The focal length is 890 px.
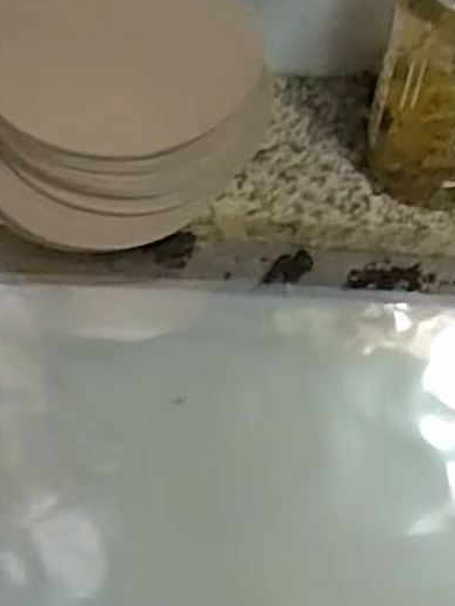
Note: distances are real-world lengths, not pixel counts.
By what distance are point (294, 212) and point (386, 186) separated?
0.204 feet

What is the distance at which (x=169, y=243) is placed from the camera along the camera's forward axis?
1.793 feet

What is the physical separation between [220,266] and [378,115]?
5.20 inches

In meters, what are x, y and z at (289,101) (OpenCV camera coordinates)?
(0.042, -0.135, 0.606)

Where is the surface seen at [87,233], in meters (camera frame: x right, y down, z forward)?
(-0.078, -0.038, 0.508)

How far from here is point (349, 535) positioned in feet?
1.442

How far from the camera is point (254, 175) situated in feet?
1.851

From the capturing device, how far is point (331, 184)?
0.564 metres

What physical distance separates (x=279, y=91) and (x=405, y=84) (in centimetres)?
12.5

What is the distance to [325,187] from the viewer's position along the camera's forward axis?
0.562 m

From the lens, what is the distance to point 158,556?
43.3 centimetres

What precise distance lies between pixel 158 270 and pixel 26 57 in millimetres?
144

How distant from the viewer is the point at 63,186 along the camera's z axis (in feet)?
1.607

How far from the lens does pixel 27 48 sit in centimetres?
47.8

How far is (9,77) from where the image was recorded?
468 mm

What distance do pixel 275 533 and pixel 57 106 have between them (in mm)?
242

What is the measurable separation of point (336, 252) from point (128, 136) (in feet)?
0.545

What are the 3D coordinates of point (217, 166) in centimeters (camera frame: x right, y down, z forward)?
(-0.5, -7.4, 49.3)
